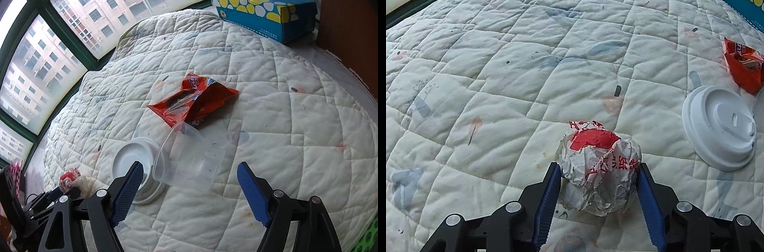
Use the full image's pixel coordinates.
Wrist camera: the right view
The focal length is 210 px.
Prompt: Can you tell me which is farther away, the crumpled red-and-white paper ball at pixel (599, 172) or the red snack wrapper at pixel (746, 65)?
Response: The red snack wrapper sits farther back.

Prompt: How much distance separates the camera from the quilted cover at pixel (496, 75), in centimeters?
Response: The depth is 19.4 cm.

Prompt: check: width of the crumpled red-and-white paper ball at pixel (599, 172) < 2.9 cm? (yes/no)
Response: No.

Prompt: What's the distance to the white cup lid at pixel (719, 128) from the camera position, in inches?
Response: Close to 6.5 in.

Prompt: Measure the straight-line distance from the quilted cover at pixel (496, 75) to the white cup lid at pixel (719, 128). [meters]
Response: Somewhere around 0.223 m.

